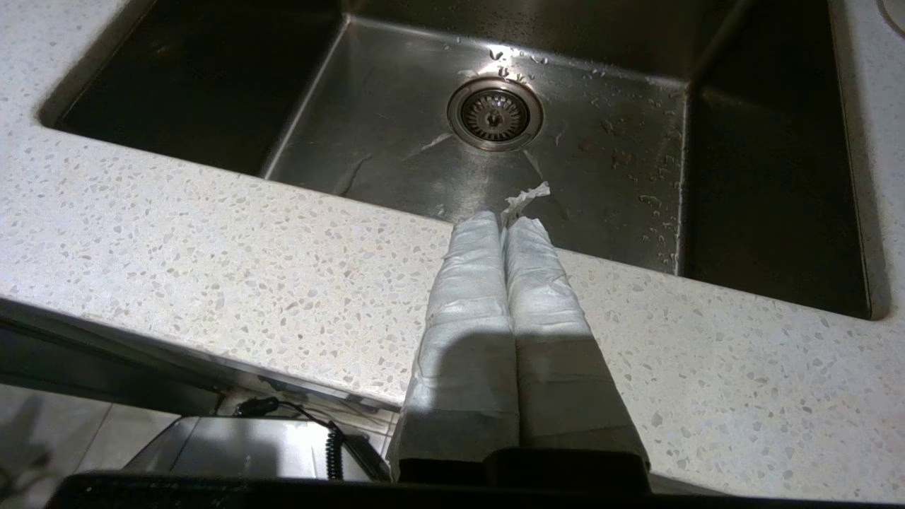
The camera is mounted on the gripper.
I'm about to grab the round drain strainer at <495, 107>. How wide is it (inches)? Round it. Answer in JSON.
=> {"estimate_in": 5}
